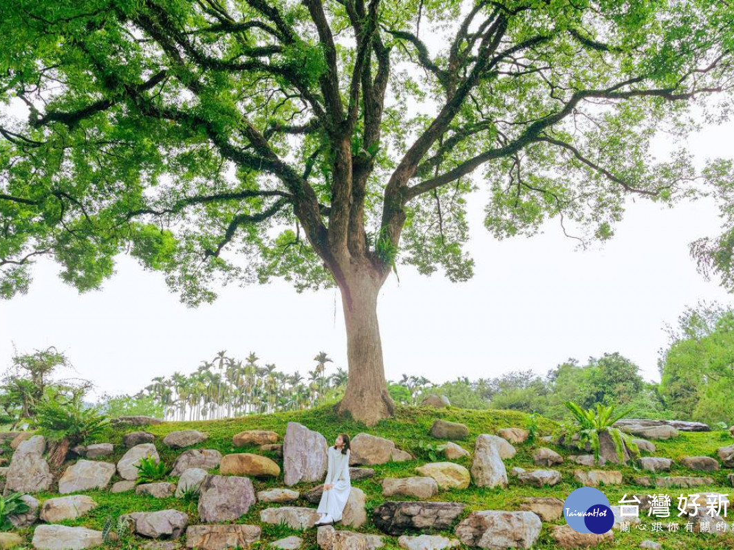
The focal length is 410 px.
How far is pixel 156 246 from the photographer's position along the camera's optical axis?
36.7 feet

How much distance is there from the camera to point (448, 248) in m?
13.0

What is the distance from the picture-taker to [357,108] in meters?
8.58

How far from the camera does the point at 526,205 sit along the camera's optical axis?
1270cm

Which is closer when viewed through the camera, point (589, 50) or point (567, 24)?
point (567, 24)

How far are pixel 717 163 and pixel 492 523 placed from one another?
1005 cm

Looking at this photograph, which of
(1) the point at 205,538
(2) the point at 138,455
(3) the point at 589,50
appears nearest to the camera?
(1) the point at 205,538

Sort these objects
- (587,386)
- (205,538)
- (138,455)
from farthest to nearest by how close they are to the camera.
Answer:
(587,386), (138,455), (205,538)

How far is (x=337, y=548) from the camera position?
4.91 m

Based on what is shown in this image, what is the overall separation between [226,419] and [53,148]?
6.88 metres

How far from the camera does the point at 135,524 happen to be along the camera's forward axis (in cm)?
560

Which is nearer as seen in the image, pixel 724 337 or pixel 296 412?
pixel 296 412

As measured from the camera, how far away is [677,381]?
21813mm

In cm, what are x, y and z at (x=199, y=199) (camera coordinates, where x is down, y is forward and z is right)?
(-180, 964, -397)

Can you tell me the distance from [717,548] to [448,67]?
10.2 metres

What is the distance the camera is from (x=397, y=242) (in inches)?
408

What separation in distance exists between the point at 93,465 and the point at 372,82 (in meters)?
9.45

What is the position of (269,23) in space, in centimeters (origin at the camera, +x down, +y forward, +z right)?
(-572, 927, -222)

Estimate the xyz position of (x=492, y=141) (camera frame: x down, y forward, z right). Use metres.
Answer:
(-3.63, 11.22, 3.39)

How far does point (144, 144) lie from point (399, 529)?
27.2 ft

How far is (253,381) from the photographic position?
45.3 metres

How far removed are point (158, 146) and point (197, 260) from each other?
3894mm
